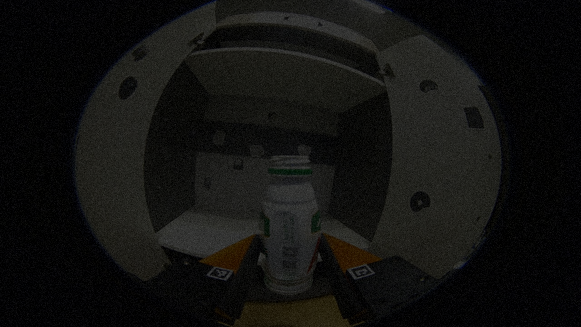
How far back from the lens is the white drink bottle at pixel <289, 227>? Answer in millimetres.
roughly 105 millimeters
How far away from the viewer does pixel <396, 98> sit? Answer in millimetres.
roughly 227 millimeters
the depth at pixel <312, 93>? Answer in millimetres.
roughly 391 millimeters
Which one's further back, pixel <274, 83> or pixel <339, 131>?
pixel <339, 131>
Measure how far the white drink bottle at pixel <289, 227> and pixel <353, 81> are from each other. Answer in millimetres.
roughly 375 millimeters
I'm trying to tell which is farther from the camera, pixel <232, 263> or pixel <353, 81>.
pixel <353, 81>
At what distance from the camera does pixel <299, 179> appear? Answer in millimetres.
roughly 115 millimeters
